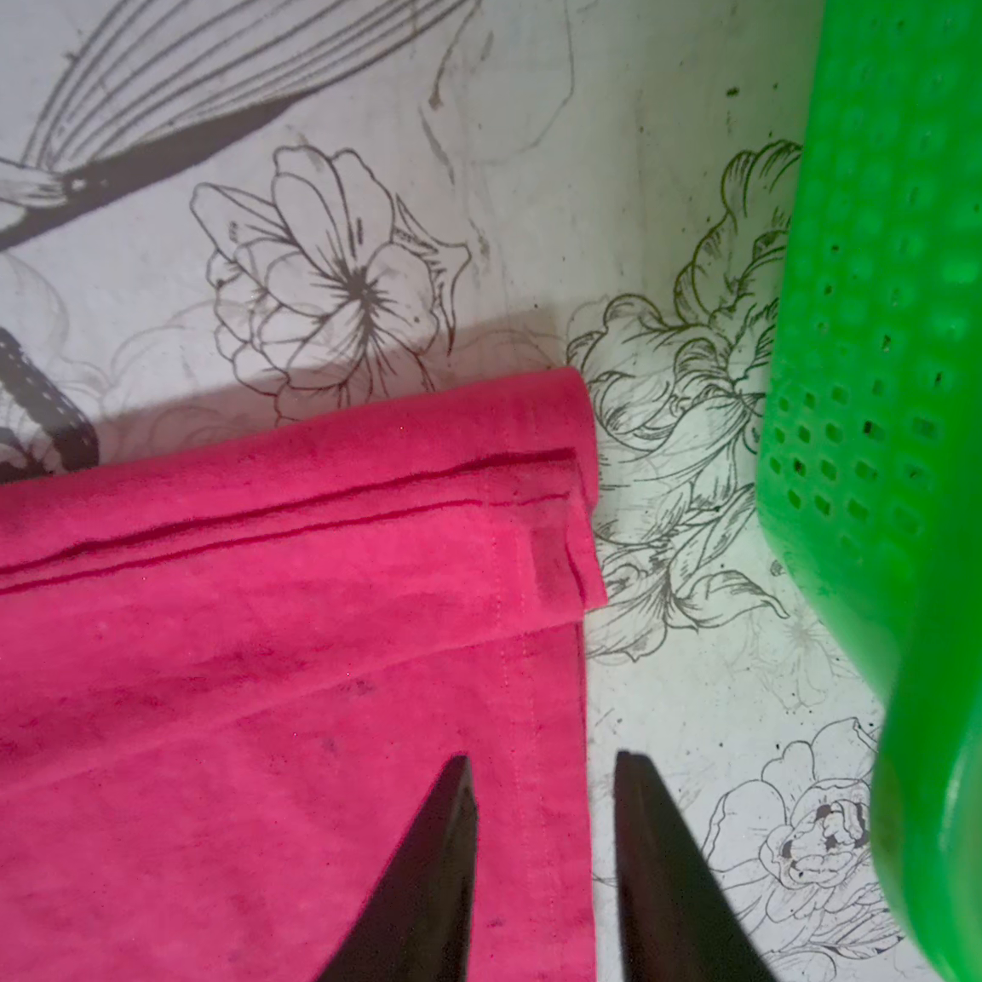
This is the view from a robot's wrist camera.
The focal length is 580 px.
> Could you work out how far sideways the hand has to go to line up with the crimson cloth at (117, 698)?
Left: 98mm
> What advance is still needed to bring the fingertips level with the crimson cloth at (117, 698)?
About 30mm
